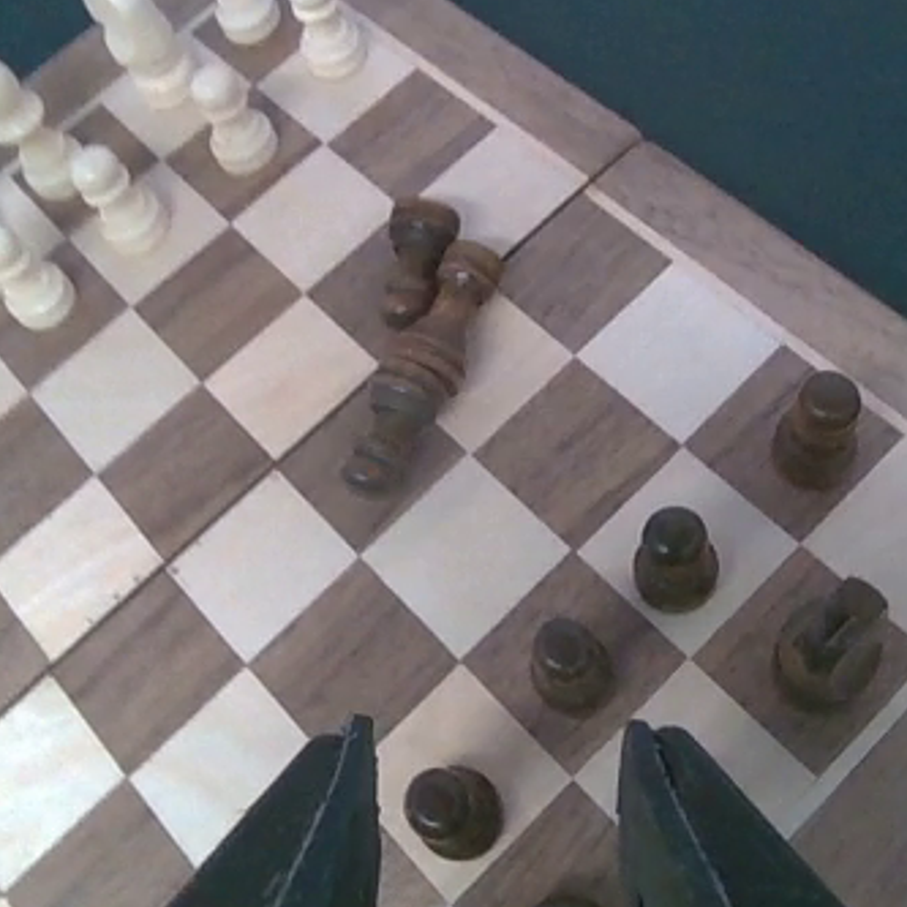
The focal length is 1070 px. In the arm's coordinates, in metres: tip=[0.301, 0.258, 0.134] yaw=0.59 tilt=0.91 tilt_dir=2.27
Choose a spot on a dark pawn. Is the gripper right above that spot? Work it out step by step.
Dark pawn: pixel (674, 562)
Going straight down, the gripper lands at: (577, 859)
Offset right in the image ≈ 0.020 m
Offset up in the image ≈ 0.046 m
Image right, in the arm's axes = (cos(yaw), sin(yaw)) = (cos(0.59), sin(0.59)) = (0.831, 0.556)
Image up, in the arm's axes = (-sin(yaw), cos(yaw)) = (-0.556, 0.831)
Move = offset right · image right + offset up · image up = 0.020 · (0.831, 0.556) + 0.046 · (-0.556, 0.831) = (-0.009, 0.049) m
Target = tip + move = (0.301, 0.258) + (-0.009, 0.049) = (0.292, 0.307) m
Distance to move = √((-0.009)² + 0.049²) = 0.050 m
Lined up (within 0.02 m)? 0.050 ≥ 0.02, so no
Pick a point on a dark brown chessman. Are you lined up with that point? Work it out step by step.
Dark brown chessman: pixel (818, 428)
Going straight down, the gripper lands at: (577, 859)
Offset right in the image ≈ 0.047 m
Offset up in the image ≈ 0.068 m
Image right, in the arm's axes = (cos(yaw), sin(yaw)) = (cos(0.59), sin(0.59)) = (0.831, 0.556)
Image up, in the arm's axes = (-sin(yaw), cos(yaw)) = (-0.556, 0.831)
Move = offset right · image right + offset up · image up = 0.047 · (0.831, 0.556) + 0.068 · (-0.556, 0.831) = (0.001, 0.083) m
Target = tip + move = (0.301, 0.258) + (0.001, 0.083) = (0.302, 0.341) m
Distance to move = √(0.001² + 0.083²) = 0.083 m
Lined up (within 0.02 m)? 0.083 ≥ 0.02, so no
